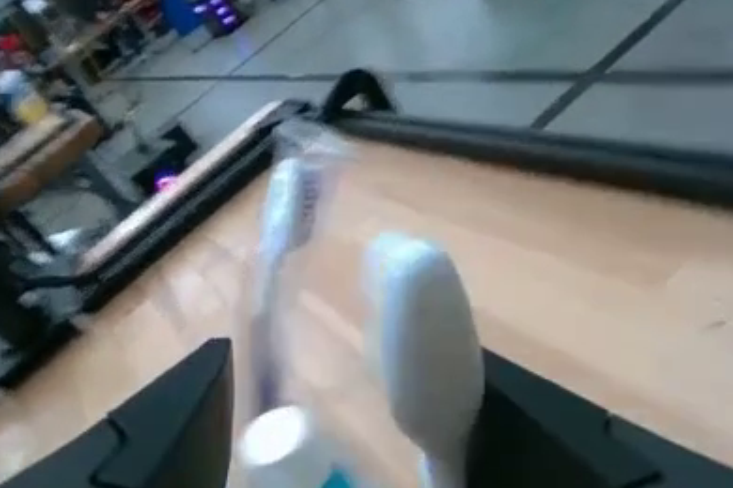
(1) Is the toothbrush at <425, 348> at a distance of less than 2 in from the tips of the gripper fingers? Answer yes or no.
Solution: Yes
